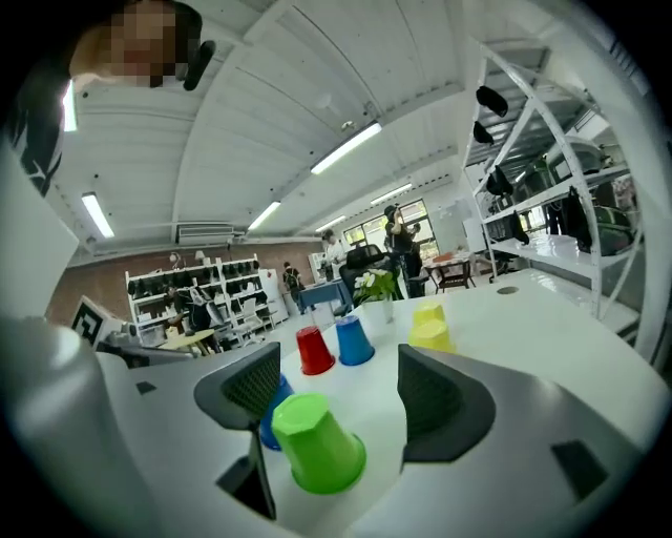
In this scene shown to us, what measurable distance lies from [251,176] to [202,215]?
1.547 m

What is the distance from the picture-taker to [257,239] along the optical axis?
14.404 feet

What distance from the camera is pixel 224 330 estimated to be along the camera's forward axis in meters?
2.855

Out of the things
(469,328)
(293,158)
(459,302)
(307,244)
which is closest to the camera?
(469,328)

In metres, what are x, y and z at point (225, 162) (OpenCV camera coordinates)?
(-1.607, -1.531, 1.762)

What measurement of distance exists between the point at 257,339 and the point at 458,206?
19.785 ft

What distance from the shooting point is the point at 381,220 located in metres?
4.510

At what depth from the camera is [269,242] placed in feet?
15.339

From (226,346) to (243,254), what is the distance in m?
2.430

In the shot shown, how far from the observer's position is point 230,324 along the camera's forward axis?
302.5cm

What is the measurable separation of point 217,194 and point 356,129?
260.4cm

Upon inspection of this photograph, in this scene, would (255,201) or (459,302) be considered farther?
(255,201)

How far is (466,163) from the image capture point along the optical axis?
153.1 cm

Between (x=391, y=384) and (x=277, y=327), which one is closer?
(x=391, y=384)

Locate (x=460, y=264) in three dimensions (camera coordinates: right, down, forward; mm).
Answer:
(1446, -50, 1590)

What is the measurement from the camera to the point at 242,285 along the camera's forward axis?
351.3cm

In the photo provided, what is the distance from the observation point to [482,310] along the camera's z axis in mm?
274

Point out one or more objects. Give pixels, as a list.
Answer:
- green cup [315,445]
- blue cup [275,405]
